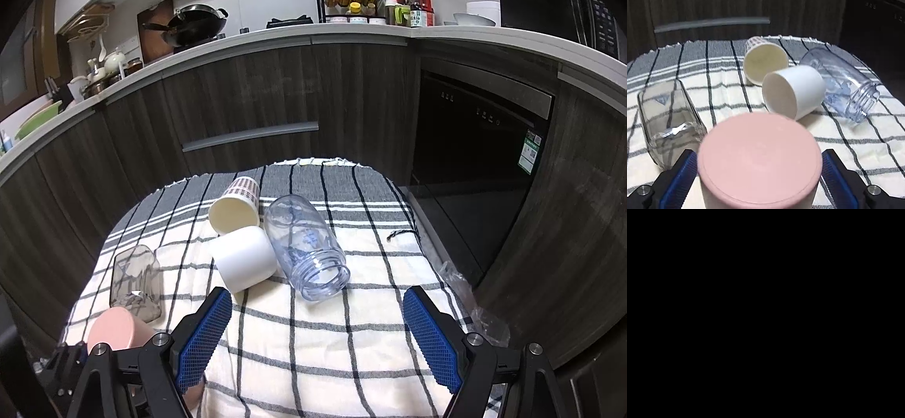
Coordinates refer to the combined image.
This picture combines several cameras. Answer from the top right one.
### Which one is closer to the lens, the checked tablecloth at (870, 170) or the paper cup at (764, 64), in this image?
checked tablecloth

### Please work out how wide the white cup at (794, 91) is. Measure in cm. Digits only.
8.6

### Tell me the distance between the checked tablecloth at (870, 170) and the white cup at (794, 91). Measure in cm. Digits only.
13.3

